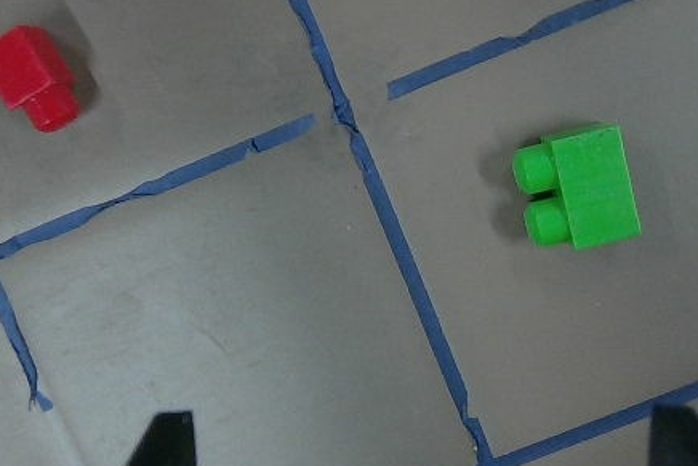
The fingertips would draw even with the red block seen at column 28, row 72 after a forward move of 10.1 inches.
Seen from the hand camera, aiming at the red block seen at column 28, row 72 calls for a shift up.
Compared with the jaws, the red block seen at column 28, row 72 is off to the left.
